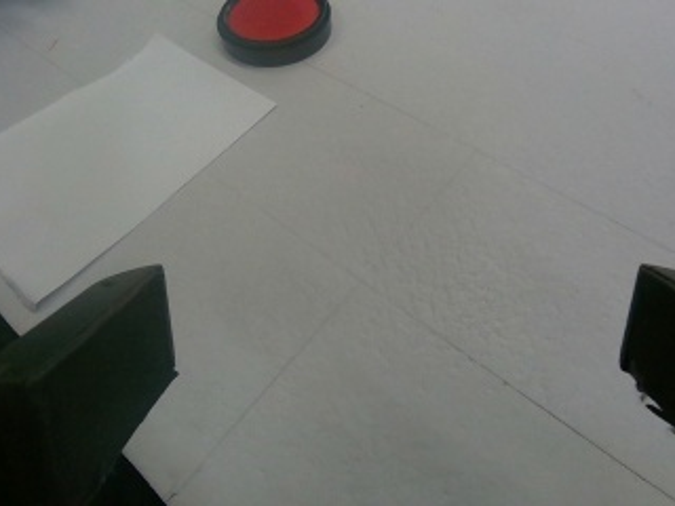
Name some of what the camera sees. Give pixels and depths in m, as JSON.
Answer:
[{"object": "paper", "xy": [98, 159], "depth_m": 0.244}]

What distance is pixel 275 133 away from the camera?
243 mm

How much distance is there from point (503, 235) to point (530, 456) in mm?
91

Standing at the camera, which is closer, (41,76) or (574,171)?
(574,171)

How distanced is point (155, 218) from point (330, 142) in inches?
3.70

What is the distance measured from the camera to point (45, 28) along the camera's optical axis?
30.6 cm

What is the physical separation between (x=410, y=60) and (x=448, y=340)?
17.0 centimetres

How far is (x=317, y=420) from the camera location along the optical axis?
16.9 cm

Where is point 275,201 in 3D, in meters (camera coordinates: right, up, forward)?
(-0.030, 0.025, 0.221)

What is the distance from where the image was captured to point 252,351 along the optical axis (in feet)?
0.606

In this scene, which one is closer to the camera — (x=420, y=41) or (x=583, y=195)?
(x=583, y=195)

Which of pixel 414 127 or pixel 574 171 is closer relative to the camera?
pixel 574 171

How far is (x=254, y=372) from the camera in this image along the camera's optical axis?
18.0cm

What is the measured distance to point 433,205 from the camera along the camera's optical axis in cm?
21.2

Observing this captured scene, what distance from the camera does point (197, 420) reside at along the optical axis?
173 millimetres

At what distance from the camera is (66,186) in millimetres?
236

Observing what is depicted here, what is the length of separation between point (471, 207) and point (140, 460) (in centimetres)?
17.0

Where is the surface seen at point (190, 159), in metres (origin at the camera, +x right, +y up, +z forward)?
(-0.075, 0.048, 0.239)
